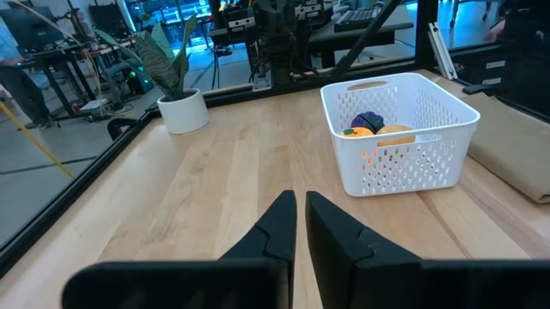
Input: Between the spot at x=499, y=146 and the spot at x=341, y=287, which is nearer the lens? Use a full sentence.
Output: Out of the spot at x=341, y=287 and the spot at x=499, y=146, closest to the camera is the spot at x=341, y=287.
Input: Which sits closer to the camera, the spot at x=435, y=34 or the spot at x=186, y=247, in this frame? Use a full sentence.
Output: Of the spot at x=186, y=247 and the spot at x=435, y=34, the one nearer the lens is the spot at x=186, y=247.
Input: Give me the depth of the spot at x=168, y=89. Give it in millimeters. Use a full sentence.
Output: The photo places the spot at x=168, y=89 at a depth of 590 millimetres.
Input: Estimate the distance that separates the spot at x=341, y=287 and the spot at x=186, y=247. Give it in millimeters. Use a full sentence.
Output: The spot at x=186, y=247 lies at a distance from the spot at x=341, y=287 of about 281 millimetres.
Input: The spot at x=310, y=89 is how far from the camera? Give it in millimeters. Use a full sentence.
Output: Relative to the camera, the spot at x=310, y=89 sits at a depth of 723 millimetres.
